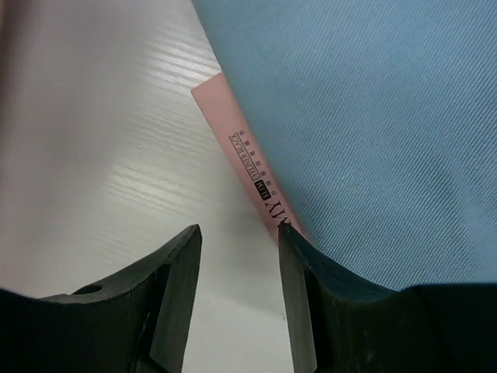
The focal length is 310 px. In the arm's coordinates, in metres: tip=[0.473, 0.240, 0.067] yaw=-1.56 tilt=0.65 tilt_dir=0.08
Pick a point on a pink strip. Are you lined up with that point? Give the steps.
Pink strip: at (247, 163)
Going straight down, the gripper lands at: (244, 207)
Gap right in the image ≈ 0.003 m
Gap up in the image ≈ 0.029 m
Image right, in the arm's axes = (cos(yaw), sin(yaw)) = (cos(-1.56), sin(-1.56)) = (0.011, -1.000)
Image up, in the arm's axes = (-sin(yaw), cos(yaw)) = (1.000, 0.011)
Move = gap right * image right + gap up * image up = 0.003 * (0.011, -1.000) + 0.029 * (1.000, 0.011) = (0.029, -0.003) m
New position = tip + move = (0.473, 0.240) + (0.029, -0.003) = (0.502, 0.237) m
Distance to move = sqrt(0.029^2 + (-0.003)^2) = 0.029 m
Lined up (within 0.02 m)? 0.029 >= 0.02, so no
